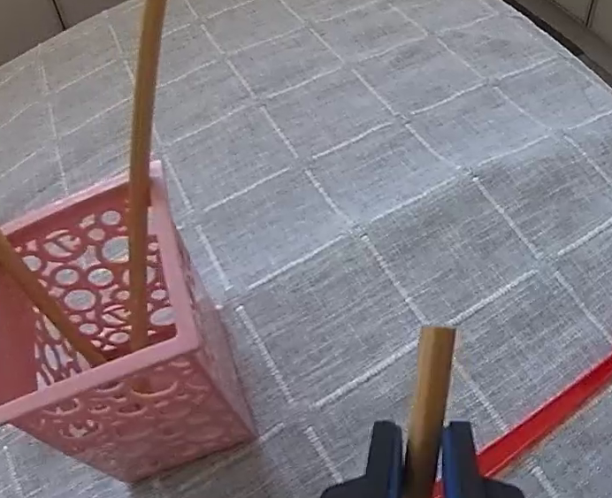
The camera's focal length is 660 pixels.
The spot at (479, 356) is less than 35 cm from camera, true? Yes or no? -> yes
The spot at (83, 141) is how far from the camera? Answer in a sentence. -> The camera sees the spot at (83, 141) at a depth of 37.0 cm.
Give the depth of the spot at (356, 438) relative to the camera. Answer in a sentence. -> The z-distance from the camera to the spot at (356, 438) is 22.1 cm.
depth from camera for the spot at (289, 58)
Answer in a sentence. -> The camera is separated from the spot at (289, 58) by 39.1 cm.
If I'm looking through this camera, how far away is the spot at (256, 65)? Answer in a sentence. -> The estimated depth of the spot at (256, 65) from the camera is 39.2 cm.
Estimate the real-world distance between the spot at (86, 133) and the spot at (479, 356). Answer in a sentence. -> The spot at (479, 356) lies at a distance from the spot at (86, 133) of about 31.1 cm.
